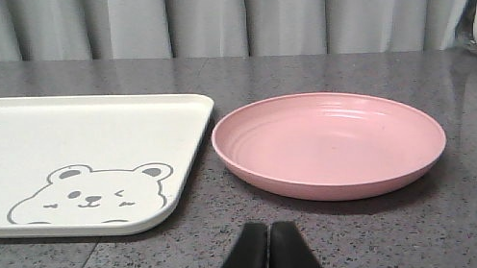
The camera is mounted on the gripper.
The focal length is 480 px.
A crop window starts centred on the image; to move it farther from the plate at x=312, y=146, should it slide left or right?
left

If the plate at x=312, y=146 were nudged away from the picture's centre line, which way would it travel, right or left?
right

